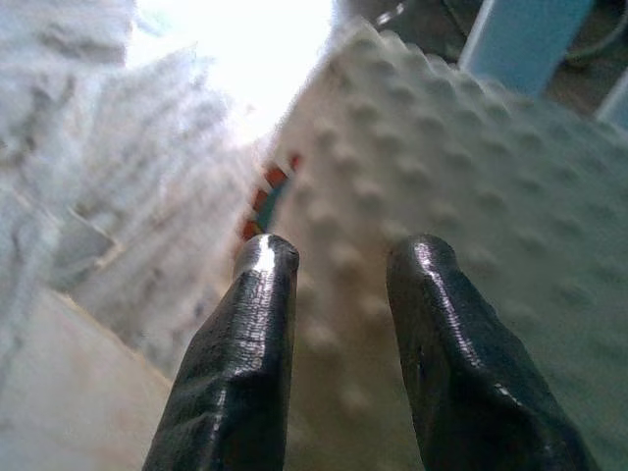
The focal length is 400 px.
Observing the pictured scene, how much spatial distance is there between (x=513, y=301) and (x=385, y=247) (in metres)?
0.039

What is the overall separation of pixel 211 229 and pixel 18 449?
34.5cm

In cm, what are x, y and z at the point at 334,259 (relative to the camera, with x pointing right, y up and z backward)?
(0.4, -0.7, -11.9)

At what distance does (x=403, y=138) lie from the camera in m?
0.146

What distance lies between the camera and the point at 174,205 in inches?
25.20

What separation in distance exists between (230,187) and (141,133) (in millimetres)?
203

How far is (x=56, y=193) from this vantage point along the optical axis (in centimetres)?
62.3

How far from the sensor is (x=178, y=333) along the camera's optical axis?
1.726 ft

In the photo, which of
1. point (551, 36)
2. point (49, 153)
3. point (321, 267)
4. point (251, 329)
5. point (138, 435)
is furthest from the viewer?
point (49, 153)

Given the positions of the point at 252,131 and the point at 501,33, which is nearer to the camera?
the point at 501,33

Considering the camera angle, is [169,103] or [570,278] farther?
[169,103]

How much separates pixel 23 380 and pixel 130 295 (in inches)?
5.81

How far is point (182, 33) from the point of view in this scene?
907 millimetres

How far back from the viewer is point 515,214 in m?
0.133

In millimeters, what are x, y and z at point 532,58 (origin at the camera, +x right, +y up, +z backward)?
(108, 90, -202)

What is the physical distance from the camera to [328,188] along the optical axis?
0.136 m

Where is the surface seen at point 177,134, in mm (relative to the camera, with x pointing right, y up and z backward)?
(-258, 184, -727)

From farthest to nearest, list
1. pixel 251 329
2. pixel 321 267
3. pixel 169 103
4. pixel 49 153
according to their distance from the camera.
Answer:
pixel 169 103
pixel 49 153
pixel 321 267
pixel 251 329

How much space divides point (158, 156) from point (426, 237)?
0.685 m

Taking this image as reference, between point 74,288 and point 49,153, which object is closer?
point 74,288

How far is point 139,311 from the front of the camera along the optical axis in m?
0.536

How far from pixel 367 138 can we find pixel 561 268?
0.248ft

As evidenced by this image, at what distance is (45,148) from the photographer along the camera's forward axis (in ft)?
2.208
